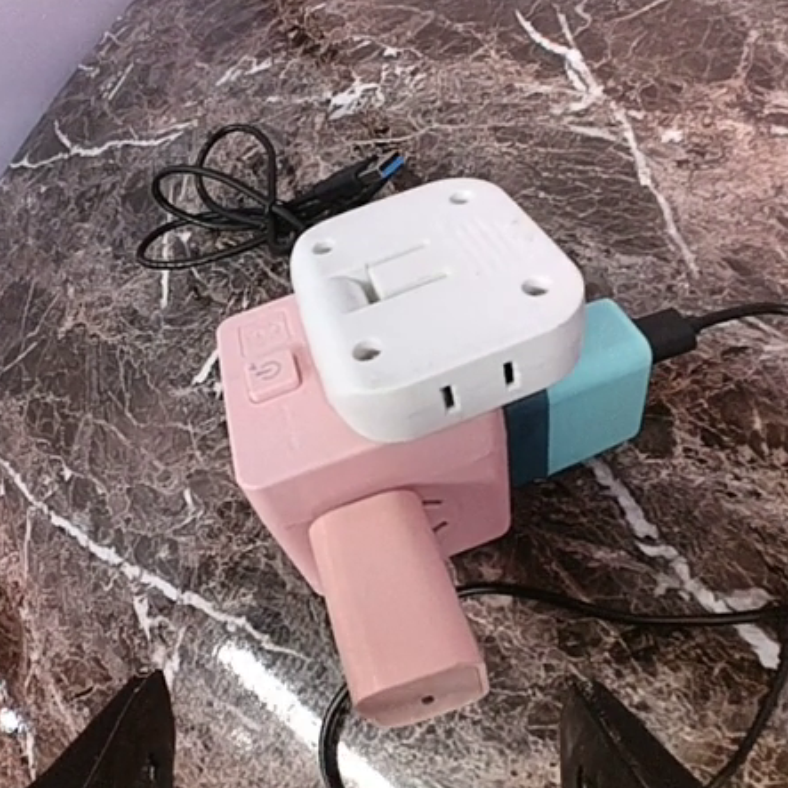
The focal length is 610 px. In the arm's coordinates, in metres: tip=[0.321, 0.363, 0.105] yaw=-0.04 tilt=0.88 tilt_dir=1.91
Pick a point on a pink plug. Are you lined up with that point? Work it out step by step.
Pink plug: pixel (395, 600)
Spot straight below the gripper: (430, 702)
Error right in the picture ≈ -0.006 m
Error up in the picture ≈ 0.021 m
Picture right, in the arm's axes = (cos(yaw), sin(yaw)) = (cos(-0.04), sin(-0.04)) = (0.999, -0.040)
Picture up, in the arm's axes = (-sin(yaw), cos(yaw)) = (0.040, 0.999)
Move = error right × picture right + error up × picture up = -0.006 × (0.999, -0.040) + 0.021 × (0.040, 0.999) = (-0.005, 0.021) m
New position = tip + move = (0.321, 0.363) + (-0.005, 0.021) = (0.316, 0.384) m
Distance to move = √((-0.005)² + 0.021²) = 0.022 m
Lined up (within 0.02 m)? 0.022 ≥ 0.02, so no
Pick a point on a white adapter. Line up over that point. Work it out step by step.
White adapter: pixel (436, 306)
Spot straight below the gripper: (430, 702)
Error right in the picture ≈ 0.009 m
Error up in the picture ≈ 0.076 m
Picture right, in the arm's axes = (cos(yaw), sin(yaw)) = (cos(-0.04), sin(-0.04)) = (0.999, -0.040)
Picture up, in the arm's axes = (-sin(yaw), cos(yaw)) = (0.040, 0.999)
Move = error right × picture right + error up × picture up = 0.009 × (0.999, -0.040) + 0.076 × (0.040, 0.999) = (0.012, 0.076) m
New position = tip + move = (0.321, 0.363) + (0.012, 0.076) = (0.333, 0.439) m
Distance to move = √(0.012² + 0.076²) = 0.077 m
Lined up before moving (within 0.02 m)? 0.077 ≥ 0.02, so no
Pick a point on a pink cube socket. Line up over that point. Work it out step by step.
Pink cube socket: pixel (340, 452)
Spot straight below the gripper: (430, 702)
Error right in the picture ≈ -0.014 m
Error up in the picture ≈ 0.050 m
Picture right, in the arm's axes = (cos(yaw), sin(yaw)) = (cos(-0.04), sin(-0.04)) = (0.999, -0.040)
Picture up, in the arm's axes = (-sin(yaw), cos(yaw)) = (0.040, 0.999)
Move = error right × picture right + error up × picture up = -0.014 × (0.999, -0.040) + 0.050 × (0.040, 0.999) = (-0.012, 0.051) m
New position = tip + move = (0.321, 0.363) + (-0.012, 0.051) = (0.309, 0.414) m
Distance to move = √((-0.012)² + 0.051²) = 0.052 m
Lined up before moving (within 0.02 m)? 0.052 ≥ 0.02, so no
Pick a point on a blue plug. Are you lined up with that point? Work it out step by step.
Blue plug: pixel (596, 402)
Spot straight below the gripper: (430, 702)
Error right in the picture ≈ 0.034 m
Error up in the picture ≈ 0.068 m
Picture right, in the arm's axes = (cos(yaw), sin(yaw)) = (cos(-0.04), sin(-0.04)) = (0.999, -0.040)
Picture up, in the arm's axes = (-sin(yaw), cos(yaw)) = (0.040, 0.999)
Move = error right × picture right + error up × picture up = 0.034 × (0.999, -0.040) + 0.068 × (0.040, 0.999) = (0.037, 0.067) m
New position = tip + move = (0.321, 0.363) + (0.037, 0.067) = (0.358, 0.430) m
Distance to move = √(0.037² + 0.067²) = 0.077 m
Lined up (within 0.02 m)? 0.077 ≥ 0.02, so no
